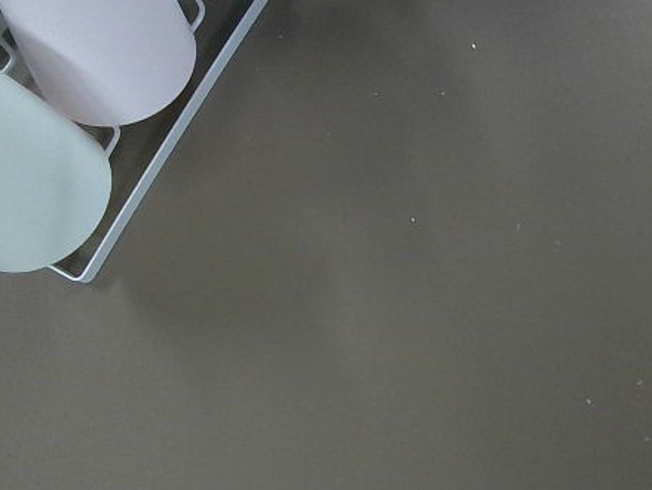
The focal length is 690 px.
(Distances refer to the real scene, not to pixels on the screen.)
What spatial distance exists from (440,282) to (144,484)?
19.6cm

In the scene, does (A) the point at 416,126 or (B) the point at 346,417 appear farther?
(A) the point at 416,126

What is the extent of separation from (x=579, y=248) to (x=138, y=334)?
254 millimetres

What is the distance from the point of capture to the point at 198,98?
409 millimetres

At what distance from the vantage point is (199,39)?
0.42m

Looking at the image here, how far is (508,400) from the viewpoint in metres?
0.37

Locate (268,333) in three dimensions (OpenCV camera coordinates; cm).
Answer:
(-3.2, 5.0, 38.9)

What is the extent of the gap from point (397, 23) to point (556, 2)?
0.316ft

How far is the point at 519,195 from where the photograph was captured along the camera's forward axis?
1.290ft

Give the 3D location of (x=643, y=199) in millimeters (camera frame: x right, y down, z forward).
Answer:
(182, -26, 389)

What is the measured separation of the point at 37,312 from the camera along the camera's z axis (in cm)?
39.8

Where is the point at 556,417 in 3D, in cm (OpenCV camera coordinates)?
(12.5, 9.4, 37.1)

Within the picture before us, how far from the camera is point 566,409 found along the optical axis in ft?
1.22

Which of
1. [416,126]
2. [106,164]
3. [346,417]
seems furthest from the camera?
[416,126]

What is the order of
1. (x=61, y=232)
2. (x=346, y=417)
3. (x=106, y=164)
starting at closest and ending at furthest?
(x=61, y=232), (x=106, y=164), (x=346, y=417)

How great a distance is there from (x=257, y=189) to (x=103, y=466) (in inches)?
6.91

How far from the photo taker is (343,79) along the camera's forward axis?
410 millimetres

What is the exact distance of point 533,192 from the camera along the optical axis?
0.39 metres

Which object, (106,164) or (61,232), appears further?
(106,164)

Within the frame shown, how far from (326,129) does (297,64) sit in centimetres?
4.4

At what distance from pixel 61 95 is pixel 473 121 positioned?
0.22 meters

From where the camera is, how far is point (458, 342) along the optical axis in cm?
38.2
